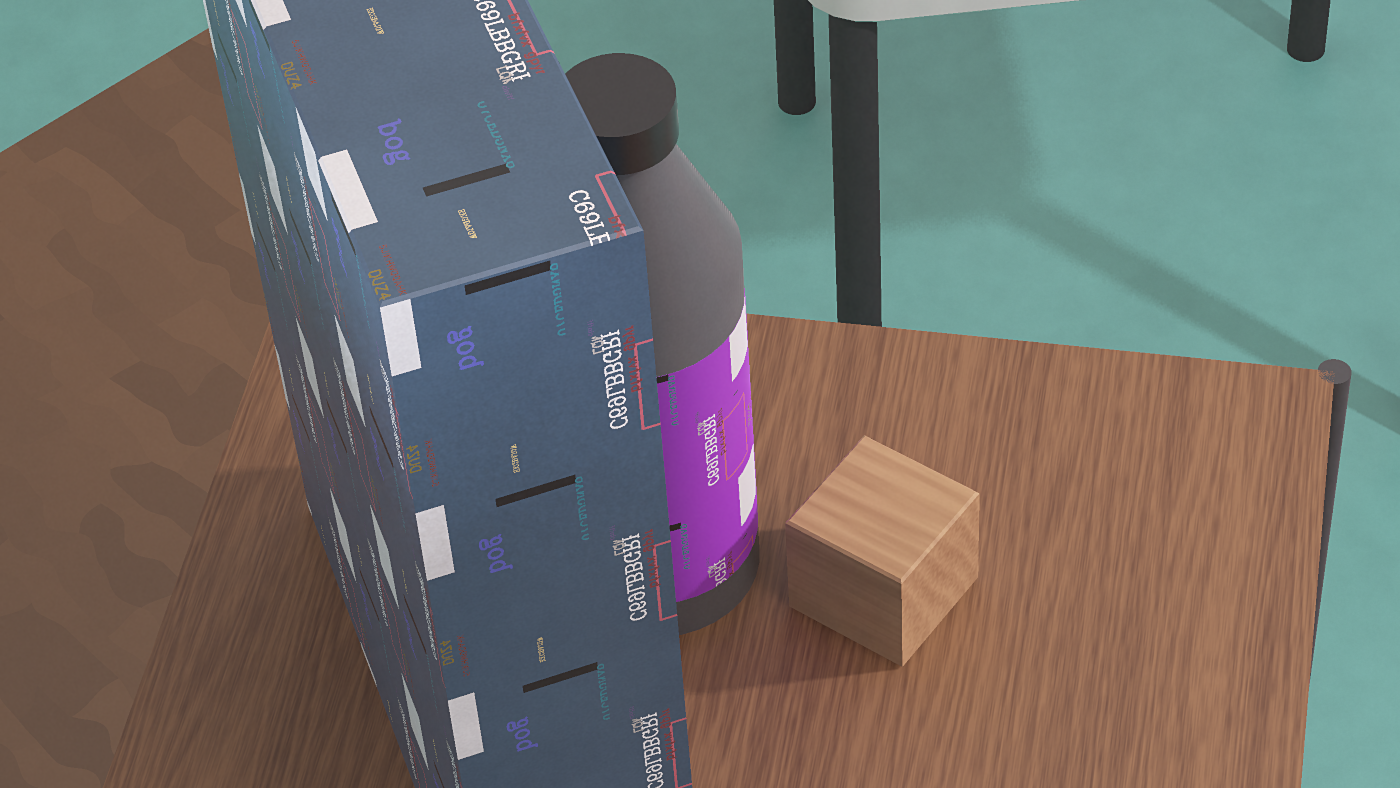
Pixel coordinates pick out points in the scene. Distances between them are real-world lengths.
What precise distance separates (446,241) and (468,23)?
0.065 metres

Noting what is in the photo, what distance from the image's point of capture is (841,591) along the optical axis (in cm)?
94.7

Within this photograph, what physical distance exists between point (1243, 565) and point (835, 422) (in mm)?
127

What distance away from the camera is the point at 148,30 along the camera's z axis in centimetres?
265.1

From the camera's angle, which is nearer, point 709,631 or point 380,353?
point 380,353

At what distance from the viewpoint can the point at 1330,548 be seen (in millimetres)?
2257

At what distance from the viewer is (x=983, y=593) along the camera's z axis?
38.19 inches

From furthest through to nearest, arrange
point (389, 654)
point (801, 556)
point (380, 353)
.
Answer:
point (801, 556), point (389, 654), point (380, 353)

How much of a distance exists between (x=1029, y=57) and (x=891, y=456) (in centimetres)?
166.0

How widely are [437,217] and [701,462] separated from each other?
227mm

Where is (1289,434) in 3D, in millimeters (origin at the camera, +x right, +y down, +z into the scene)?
(170, 12, 1003)

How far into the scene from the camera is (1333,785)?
213.3 cm

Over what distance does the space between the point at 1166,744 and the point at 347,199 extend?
1.076 feet

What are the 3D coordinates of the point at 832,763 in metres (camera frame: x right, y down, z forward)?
(0.036, 0.099, 0.934)

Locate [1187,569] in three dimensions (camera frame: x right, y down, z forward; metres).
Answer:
(0.137, 0.049, 0.972)

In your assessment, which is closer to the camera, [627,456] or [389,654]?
[627,456]

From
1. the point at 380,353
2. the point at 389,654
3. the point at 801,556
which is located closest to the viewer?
the point at 380,353

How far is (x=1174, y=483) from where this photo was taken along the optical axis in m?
0.993

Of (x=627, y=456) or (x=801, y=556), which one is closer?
(x=627, y=456)

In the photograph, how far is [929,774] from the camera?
930 mm

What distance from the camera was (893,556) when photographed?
93.1cm

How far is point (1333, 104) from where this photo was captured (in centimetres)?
253.3

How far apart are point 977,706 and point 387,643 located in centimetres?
16.7
